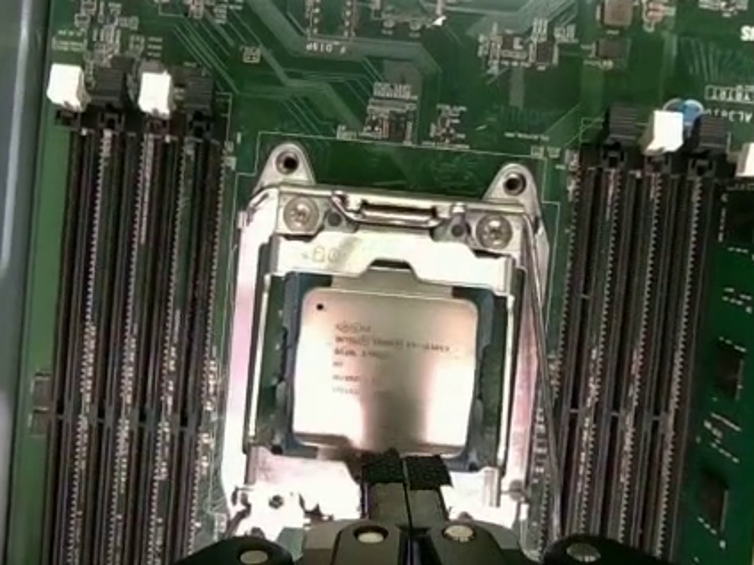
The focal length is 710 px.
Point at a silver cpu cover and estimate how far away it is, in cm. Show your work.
Pixel: (385, 330)
Edge pixels: (230, 337), (539, 359)
Apparent span = sqrt((539 - 230)^2 + (359 - 337)^2) = 310 px
True span ≈ 7.7 cm
Distance = focal length * true span / apparent span = 710 * 7.7 / 310 = 17.6 cm
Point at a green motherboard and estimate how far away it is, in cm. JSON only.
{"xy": [343, 27], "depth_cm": 17.4}
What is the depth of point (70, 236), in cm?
17.2
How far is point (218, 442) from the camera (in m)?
0.175
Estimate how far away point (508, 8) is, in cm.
17.4
